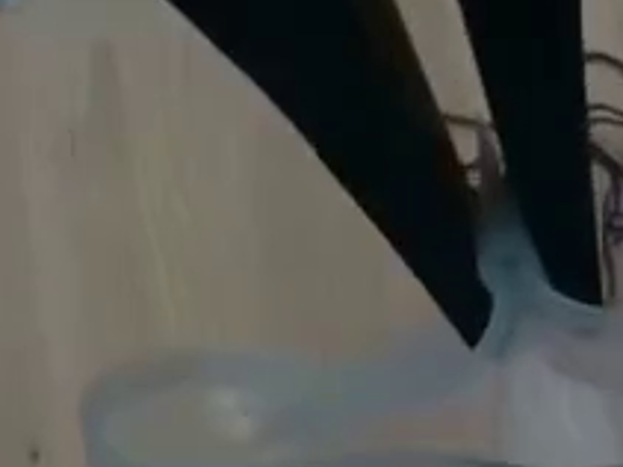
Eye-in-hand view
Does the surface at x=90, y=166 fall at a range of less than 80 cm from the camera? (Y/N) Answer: Y
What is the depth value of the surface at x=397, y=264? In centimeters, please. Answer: 35.0 cm
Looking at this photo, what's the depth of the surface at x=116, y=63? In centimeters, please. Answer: 39.8 cm
